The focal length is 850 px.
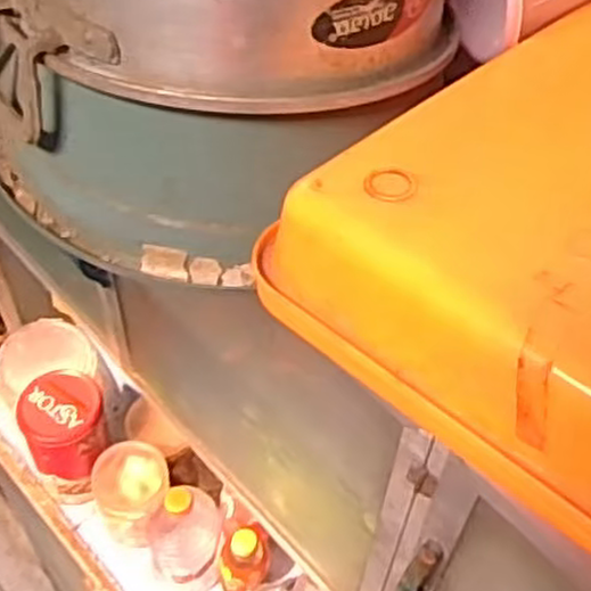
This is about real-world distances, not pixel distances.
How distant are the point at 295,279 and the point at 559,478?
0.456 feet

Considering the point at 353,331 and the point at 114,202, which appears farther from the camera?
the point at 114,202

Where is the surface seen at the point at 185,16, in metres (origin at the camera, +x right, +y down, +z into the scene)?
(-0.050, -0.126, 0.380)

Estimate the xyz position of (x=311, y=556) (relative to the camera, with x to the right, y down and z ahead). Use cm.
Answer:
(1.4, 21.2, 71.7)

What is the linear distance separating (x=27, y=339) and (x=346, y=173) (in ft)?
3.146

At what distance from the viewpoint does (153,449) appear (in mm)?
1121

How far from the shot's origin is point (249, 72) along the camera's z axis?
1.279ft

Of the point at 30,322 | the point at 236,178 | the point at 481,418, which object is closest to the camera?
the point at 481,418

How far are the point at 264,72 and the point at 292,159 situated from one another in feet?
0.153

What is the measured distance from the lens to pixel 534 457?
311mm

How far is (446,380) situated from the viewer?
0.329 meters

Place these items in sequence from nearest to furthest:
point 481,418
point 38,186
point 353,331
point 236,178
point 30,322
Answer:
point 481,418
point 353,331
point 236,178
point 38,186
point 30,322

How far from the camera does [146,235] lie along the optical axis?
0.449 metres

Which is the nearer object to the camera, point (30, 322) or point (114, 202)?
point (114, 202)

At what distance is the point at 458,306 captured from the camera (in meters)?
0.313

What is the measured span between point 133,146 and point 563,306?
0.730ft

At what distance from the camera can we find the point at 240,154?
1.361 ft

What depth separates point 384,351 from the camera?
347mm

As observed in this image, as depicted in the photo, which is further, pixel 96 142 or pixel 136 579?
pixel 136 579

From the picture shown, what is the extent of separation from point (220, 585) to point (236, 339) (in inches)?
24.50

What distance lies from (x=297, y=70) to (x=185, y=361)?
35.4cm

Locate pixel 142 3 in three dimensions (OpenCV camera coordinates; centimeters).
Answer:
(-6.9, -13.3, 38.3)

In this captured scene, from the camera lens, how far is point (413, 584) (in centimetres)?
51.9
